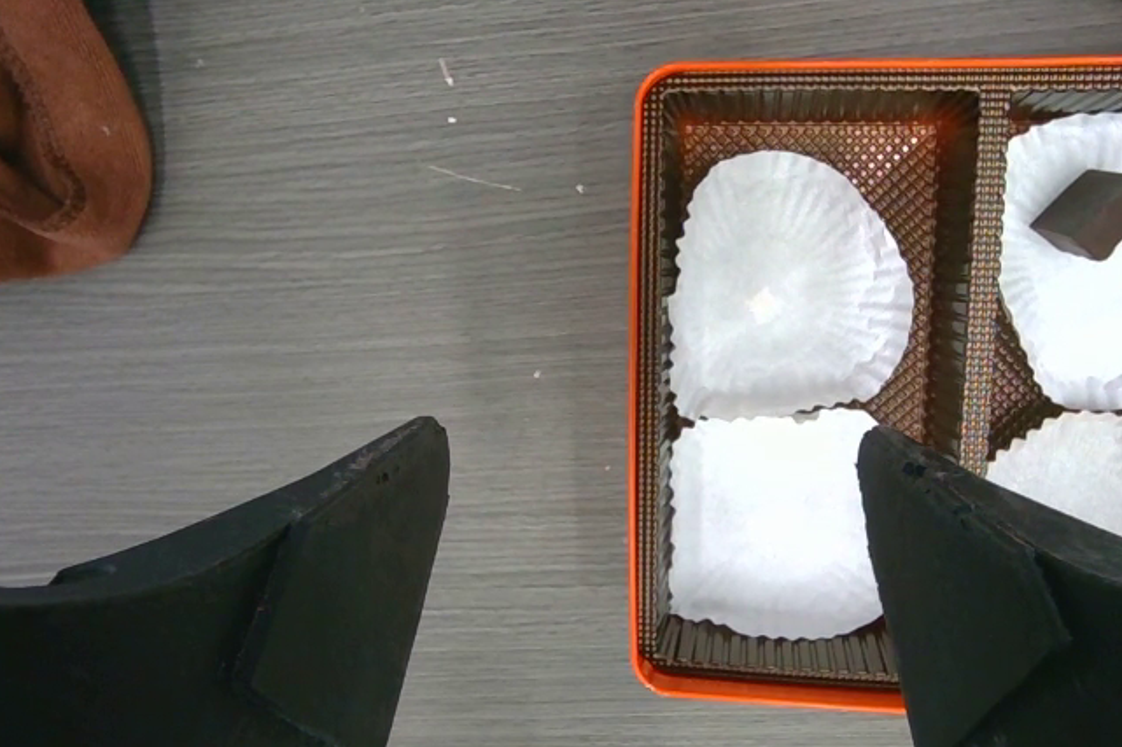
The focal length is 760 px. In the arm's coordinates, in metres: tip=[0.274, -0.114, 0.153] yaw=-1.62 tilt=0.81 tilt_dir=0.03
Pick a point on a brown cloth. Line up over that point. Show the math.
Brown cloth: at (37, 160)
Spot straight below the gripper: (686, 381)
Offset right in the picture ≈ -0.260 m
Offset up in the picture ≈ 0.085 m
Picture right, in the arm's axes = (cos(yaw), sin(yaw)) = (cos(-1.62), sin(-1.62)) = (-0.049, -0.999)
Picture up, in the arm's axes = (-sin(yaw), cos(yaw)) = (0.999, -0.049)
Move = offset right · picture right + offset up · picture up = -0.260 · (-0.049, -0.999) + 0.085 · (0.999, -0.049) = (0.098, 0.256) m
Target = tip + move = (0.274, -0.114) + (0.098, 0.256) = (0.372, 0.142) m
Distance to move = √(0.098² + 0.256²) = 0.274 m
Already lined up (within 0.02 m)? 0.274 ≥ 0.02, so no
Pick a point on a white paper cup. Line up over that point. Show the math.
White paper cup: at (795, 296)
Spot straight below the gripper: (686, 381)
Offset right in the picture ≈ 0.039 m
Offset up in the picture ≈ 0.029 m
Picture right, in the arm's axes = (cos(yaw), sin(yaw)) = (cos(-1.62), sin(-1.62)) = (-0.049, -0.999)
Picture up, in the arm's axes = (-sin(yaw), cos(yaw)) = (0.999, -0.049)
Move = offset right · picture right + offset up · picture up = 0.039 · (-0.049, -0.999) + 0.029 · (0.999, -0.049) = (0.027, -0.040) m
Target = tip + move = (0.274, -0.114) + (0.027, -0.040) = (0.301, -0.154) m
Distance to move = √(0.027² + (-0.040)²) = 0.048 m
Already lined up (within 0.02 m)? 0.048 ≥ 0.02, so no
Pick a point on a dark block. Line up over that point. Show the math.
Dark block: at (1093, 216)
Spot straight below the gripper: (686, 381)
Offset right in the picture ≈ 0.129 m
Offset up in the picture ≈ 0.054 m
Picture right, in the arm's axes = (cos(yaw), sin(yaw)) = (cos(-1.62), sin(-1.62)) = (-0.049, -0.999)
Picture up, in the arm's axes = (-sin(yaw), cos(yaw)) = (0.999, -0.049)
Move = offset right · picture right + offset up · picture up = 0.129 · (-0.049, -0.999) + 0.054 · (0.999, -0.049) = (0.048, -0.132) m
Target = tip + move = (0.274, -0.114) + (0.048, -0.132) = (0.322, -0.246) m
Distance to move = √(0.048² + (-0.132)²) = 0.140 m
Already lined up (within 0.02 m)? 0.140 ≥ 0.02, so no
